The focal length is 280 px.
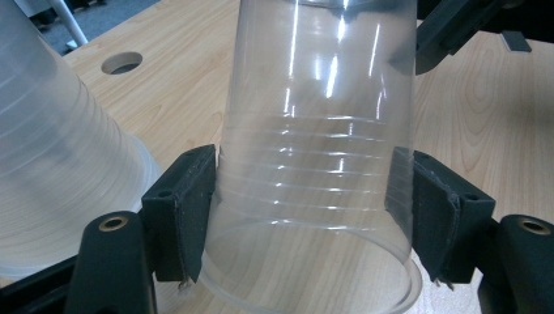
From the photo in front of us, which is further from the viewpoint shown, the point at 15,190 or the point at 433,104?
the point at 433,104

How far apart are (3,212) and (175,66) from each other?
0.954 ft

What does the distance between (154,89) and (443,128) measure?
0.295 metres

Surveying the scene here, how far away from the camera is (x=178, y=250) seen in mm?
72

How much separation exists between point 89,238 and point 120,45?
0.397 metres

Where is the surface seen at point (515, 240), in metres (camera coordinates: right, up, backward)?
(0.051, -0.018, -0.061)

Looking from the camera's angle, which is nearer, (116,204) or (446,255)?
(446,255)

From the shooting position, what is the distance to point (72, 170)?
0.296 feet

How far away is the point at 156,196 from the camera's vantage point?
0.231 ft

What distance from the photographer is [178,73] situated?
330 millimetres

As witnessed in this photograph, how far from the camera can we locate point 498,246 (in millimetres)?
65

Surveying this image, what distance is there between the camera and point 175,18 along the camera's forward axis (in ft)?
1.382

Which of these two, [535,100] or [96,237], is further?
[535,100]

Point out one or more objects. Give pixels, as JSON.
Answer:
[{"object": "clear cup", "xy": [316, 131]}]

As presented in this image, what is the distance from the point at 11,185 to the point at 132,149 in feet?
0.149

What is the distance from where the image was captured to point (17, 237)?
90 mm

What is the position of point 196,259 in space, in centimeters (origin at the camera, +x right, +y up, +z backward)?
(-2.3, -2.9, -8.2)

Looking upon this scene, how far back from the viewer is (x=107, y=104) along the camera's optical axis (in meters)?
0.301
